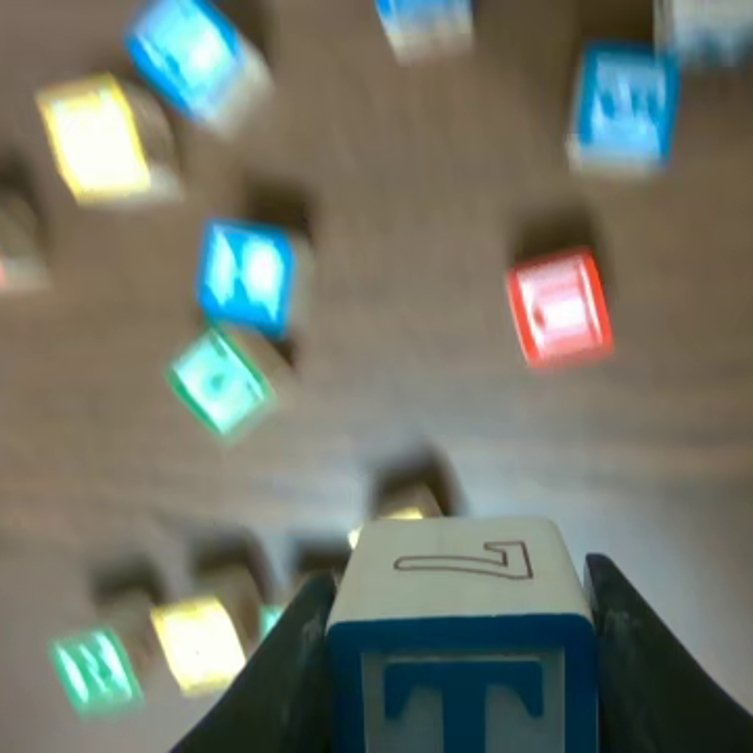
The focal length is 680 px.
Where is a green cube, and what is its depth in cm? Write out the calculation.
Location: (97, 672)
Endpoints: (83, 633), (108, 709)
Size in pixels = √((108 - 83)² + (709 - 633)²) = 80 px
True size ≈ 3.2 cm
Depth = focal length · true size / size in pixels = 680 · 3.2 / 80 = 27.2 cm
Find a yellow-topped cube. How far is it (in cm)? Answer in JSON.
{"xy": [193, 624], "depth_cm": 26.0}
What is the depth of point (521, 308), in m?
0.23
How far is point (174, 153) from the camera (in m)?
0.26
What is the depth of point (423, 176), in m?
0.26
